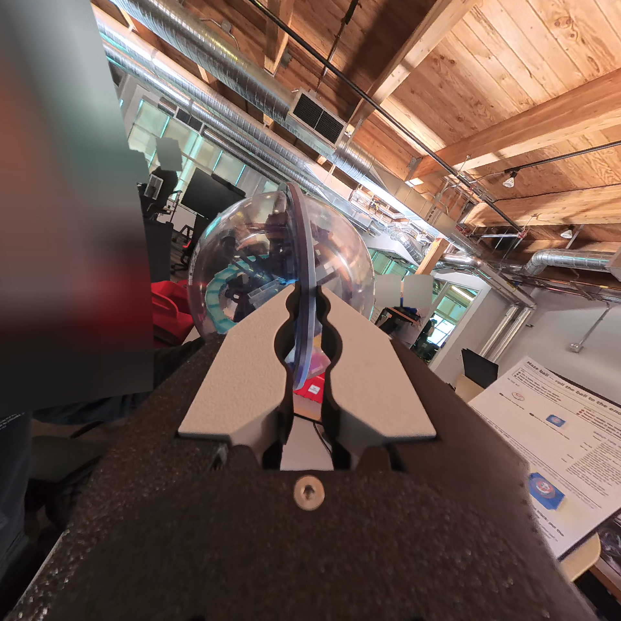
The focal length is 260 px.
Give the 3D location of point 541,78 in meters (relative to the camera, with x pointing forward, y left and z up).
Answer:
(2.159, -1.918, 1.921)

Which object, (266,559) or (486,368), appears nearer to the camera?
(266,559)

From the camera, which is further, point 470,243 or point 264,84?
point 470,243

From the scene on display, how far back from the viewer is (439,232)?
4082 millimetres

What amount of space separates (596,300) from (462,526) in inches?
229.22

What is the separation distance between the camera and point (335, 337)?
98mm

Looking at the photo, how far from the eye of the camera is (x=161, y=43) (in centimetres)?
435.5

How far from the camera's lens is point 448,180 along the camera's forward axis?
4172mm

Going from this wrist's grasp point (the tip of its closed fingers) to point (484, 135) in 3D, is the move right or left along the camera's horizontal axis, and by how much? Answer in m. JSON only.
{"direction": "right", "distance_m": 1.924}

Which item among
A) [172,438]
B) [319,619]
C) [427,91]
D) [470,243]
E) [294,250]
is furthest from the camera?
[470,243]

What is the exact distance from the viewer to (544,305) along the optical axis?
4.534 m

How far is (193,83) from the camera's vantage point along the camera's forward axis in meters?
4.584

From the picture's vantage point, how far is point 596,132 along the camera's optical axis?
2.314 m

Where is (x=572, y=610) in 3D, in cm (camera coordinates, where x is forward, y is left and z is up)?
(4.0, -4.0, -4.6)

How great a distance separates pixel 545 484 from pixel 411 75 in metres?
3.709

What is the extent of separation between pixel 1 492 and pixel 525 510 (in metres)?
0.501

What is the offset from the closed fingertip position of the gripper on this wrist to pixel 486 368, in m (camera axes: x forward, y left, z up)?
(1.707, -1.260, -0.431)

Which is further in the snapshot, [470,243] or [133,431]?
[470,243]

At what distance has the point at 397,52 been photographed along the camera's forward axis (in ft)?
8.551

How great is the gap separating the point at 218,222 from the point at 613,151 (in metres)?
3.855

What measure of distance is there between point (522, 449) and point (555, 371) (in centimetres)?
486.2

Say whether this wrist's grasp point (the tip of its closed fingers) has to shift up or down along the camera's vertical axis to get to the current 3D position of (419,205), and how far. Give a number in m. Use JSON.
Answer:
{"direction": "up", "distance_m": 1.557}

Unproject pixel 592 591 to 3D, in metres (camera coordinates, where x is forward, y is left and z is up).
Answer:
(1.085, -1.173, -1.170)

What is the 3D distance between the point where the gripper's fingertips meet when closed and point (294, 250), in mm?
23

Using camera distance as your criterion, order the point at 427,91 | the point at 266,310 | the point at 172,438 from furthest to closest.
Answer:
the point at 427,91, the point at 266,310, the point at 172,438

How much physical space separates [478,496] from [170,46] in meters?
6.677

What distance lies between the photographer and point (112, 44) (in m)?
4.545
